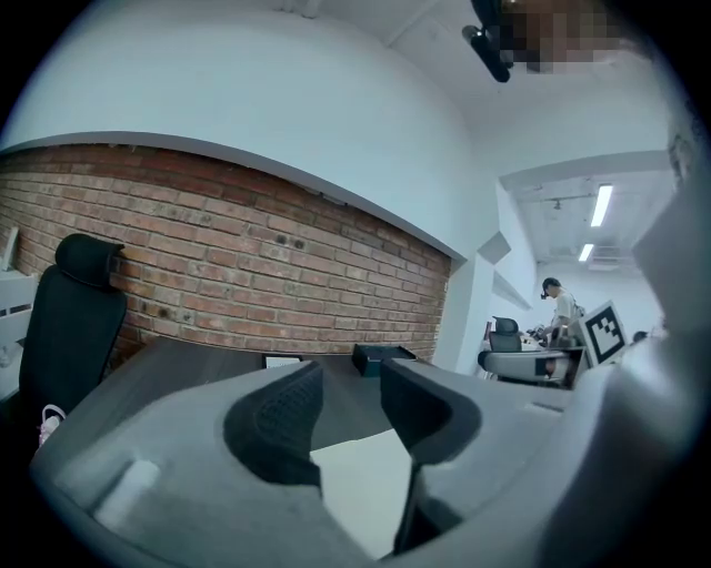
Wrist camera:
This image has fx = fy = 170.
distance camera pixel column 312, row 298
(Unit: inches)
roughly 26.6 inches

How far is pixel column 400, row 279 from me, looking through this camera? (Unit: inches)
roughly 35.9 inches

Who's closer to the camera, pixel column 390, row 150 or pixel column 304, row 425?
pixel column 304, row 425

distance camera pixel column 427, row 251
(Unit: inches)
roughly 39.9 inches

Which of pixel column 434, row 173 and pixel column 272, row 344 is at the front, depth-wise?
pixel column 272, row 344

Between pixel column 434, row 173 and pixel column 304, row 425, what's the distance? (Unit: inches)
roughly 45.5 inches

